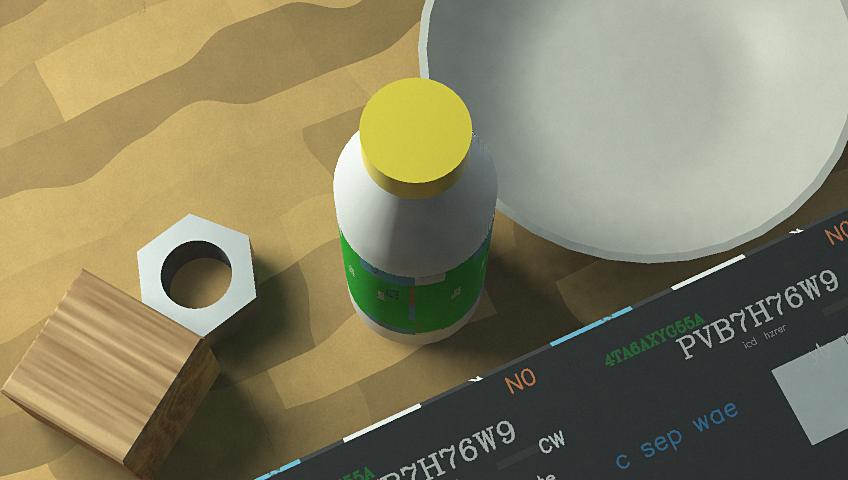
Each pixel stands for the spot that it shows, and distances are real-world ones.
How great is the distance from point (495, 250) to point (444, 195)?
0.417 ft

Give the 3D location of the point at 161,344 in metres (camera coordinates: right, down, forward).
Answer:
(-0.083, 0.033, 0.476)

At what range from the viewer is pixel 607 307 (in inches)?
20.84

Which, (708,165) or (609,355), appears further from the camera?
(708,165)

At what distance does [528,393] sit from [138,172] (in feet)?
1.125

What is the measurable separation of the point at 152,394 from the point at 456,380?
0.109 metres

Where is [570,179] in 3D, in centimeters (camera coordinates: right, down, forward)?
(5.3, -2.2, 53.9)

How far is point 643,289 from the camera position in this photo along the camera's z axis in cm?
53.1

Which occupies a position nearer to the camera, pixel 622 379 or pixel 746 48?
pixel 622 379

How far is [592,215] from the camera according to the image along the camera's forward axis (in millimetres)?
526

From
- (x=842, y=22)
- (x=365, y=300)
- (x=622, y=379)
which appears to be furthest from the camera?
(x=842, y=22)

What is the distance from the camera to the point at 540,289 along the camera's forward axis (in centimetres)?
53.1

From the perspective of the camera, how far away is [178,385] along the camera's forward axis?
1.566 ft

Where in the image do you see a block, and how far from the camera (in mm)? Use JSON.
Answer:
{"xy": [114, 376], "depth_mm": 473}

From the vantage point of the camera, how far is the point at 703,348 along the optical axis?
0.228 m

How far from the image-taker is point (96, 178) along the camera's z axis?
1.781 ft

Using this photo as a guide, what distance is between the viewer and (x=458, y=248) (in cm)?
43.0
